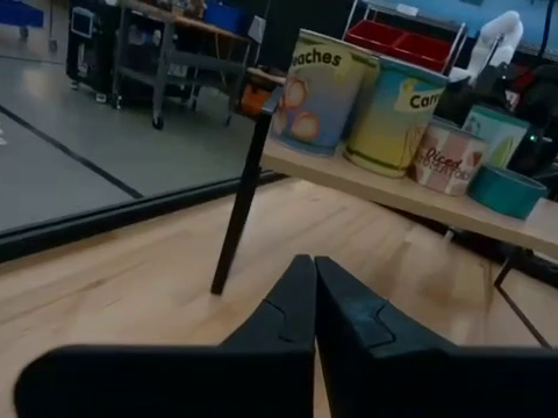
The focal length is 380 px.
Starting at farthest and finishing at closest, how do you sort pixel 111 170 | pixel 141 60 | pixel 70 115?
pixel 141 60, pixel 70 115, pixel 111 170

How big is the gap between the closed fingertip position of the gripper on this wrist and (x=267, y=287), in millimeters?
295

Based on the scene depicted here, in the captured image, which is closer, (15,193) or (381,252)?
(381,252)

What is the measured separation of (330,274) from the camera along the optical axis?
0.303 feet

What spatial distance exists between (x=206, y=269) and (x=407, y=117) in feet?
0.81

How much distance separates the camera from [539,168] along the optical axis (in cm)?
57.9

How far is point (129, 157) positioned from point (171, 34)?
141.7cm

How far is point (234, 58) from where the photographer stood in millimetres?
3904

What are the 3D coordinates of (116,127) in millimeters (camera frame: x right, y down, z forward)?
(-1516, -766, 3537)

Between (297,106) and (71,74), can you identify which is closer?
(297,106)

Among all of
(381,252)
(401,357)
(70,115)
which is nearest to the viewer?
(401,357)

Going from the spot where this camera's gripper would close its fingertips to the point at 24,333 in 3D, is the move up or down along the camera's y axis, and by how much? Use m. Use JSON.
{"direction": "down", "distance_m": 0.068}

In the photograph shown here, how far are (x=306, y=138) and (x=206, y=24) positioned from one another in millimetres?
3734

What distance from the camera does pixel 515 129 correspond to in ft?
1.33

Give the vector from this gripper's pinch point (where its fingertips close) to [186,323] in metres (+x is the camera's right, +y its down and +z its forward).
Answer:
(-0.090, 0.076, 0.208)

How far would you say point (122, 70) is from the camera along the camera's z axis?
156.41 inches

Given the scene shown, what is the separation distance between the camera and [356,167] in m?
0.36

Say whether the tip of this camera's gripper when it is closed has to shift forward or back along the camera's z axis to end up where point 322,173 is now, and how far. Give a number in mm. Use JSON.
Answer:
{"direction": "forward", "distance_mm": 204}

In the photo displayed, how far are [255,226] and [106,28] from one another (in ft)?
14.03

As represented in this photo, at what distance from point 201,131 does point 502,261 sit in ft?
12.79

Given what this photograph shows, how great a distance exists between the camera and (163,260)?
38.8cm

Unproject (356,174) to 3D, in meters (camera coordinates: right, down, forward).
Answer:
(0.069, -0.030, 0.335)

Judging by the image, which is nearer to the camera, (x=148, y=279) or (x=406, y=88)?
(x=406, y=88)

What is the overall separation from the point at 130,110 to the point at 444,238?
411.4 cm

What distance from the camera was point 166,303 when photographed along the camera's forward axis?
13.09 inches

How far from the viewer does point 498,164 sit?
41.7 centimetres

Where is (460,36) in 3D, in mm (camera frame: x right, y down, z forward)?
(1802, -1711, 3687)
